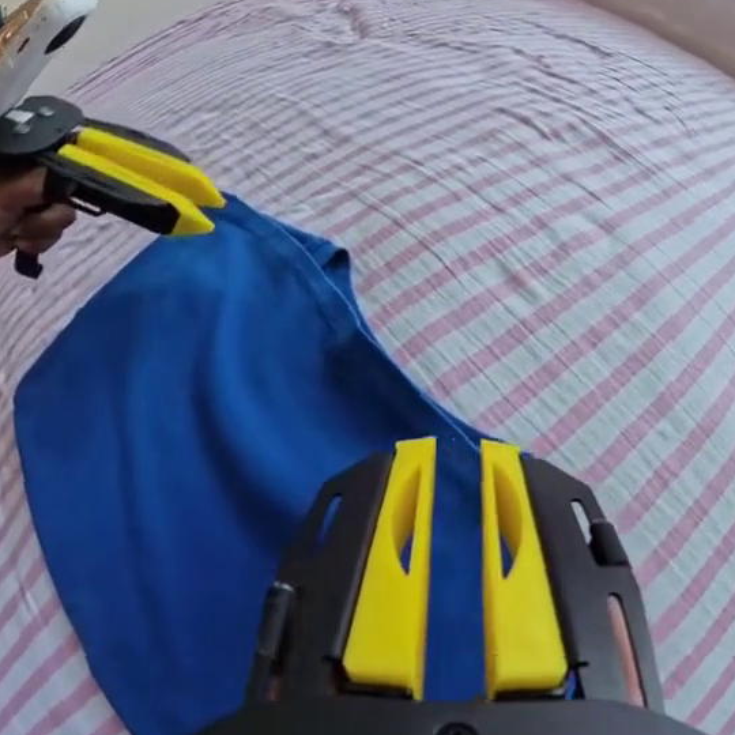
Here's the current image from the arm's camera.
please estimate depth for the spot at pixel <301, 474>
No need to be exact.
11 inches.

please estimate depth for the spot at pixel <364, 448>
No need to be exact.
11 inches.

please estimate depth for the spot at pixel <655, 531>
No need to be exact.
9 inches.

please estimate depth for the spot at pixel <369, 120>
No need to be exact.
21 inches.

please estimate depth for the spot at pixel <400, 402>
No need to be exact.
11 inches.

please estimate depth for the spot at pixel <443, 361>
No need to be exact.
12 inches.

